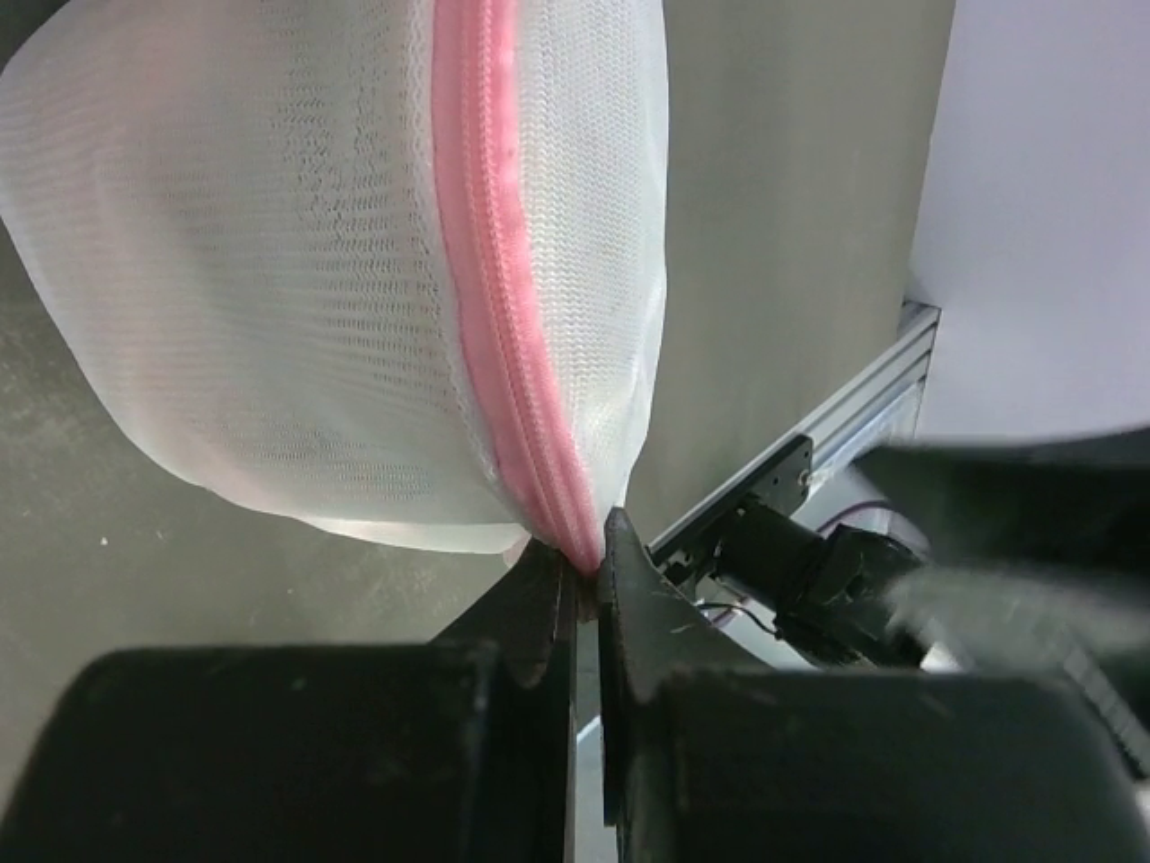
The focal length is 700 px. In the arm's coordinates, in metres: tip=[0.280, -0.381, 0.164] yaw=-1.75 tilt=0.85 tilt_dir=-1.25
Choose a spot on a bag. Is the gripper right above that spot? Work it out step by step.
Bag: pixel (336, 241)
Going straight down, the gripper lands at: (294, 345)
Offset right in the picture ≈ -0.037 m (as if seen from straight overhead; perspective puts the point's pixel right of the landing spot)
Offset up in the picture ≈ 0.063 m
Picture right, in the arm's axes = (cos(yaw), sin(yaw)) = (cos(-1.75), sin(-1.75)) = (-0.178, -0.984)
Picture up, in the arm's axes = (-sin(yaw), cos(yaw)) = (0.984, -0.178)
Move = offset right × picture right + offset up × picture up = -0.037 × (-0.178, -0.984) + 0.063 × (0.984, -0.178) = (0.069, 0.025) m
Target = tip + move = (0.280, -0.381) + (0.069, 0.025) = (0.349, -0.356) m
Length of the move = √(0.069² + 0.025²) = 0.073 m
Lined up (within 0.02 m)? 0.073 ≥ 0.02, so no
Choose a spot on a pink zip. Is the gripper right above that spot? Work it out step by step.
Pink zip: pixel (473, 76)
Going straight down, the gripper lands at: (294, 345)
Offset right in the picture ≈ -0.027 m (as if seen from straight overhead; perspective puts the point's pixel right of the landing spot)
Offset up in the picture ≈ 0.087 m
Picture right, in the arm's axes = (cos(yaw), sin(yaw)) = (cos(-1.75), sin(-1.75)) = (-0.178, -0.984)
Picture up, in the arm's axes = (-sin(yaw), cos(yaw)) = (0.984, -0.178)
Move = offset right × picture right + offset up × picture up = -0.027 × (-0.178, -0.984) + 0.087 × (0.984, -0.178) = (0.090, 0.011) m
Target = tip + move = (0.280, -0.381) + (0.090, 0.011) = (0.370, -0.370) m
Length of the move = √(0.090² + 0.011²) = 0.091 m
Lined up (within 0.02 m)? 0.091 ≥ 0.02, so no
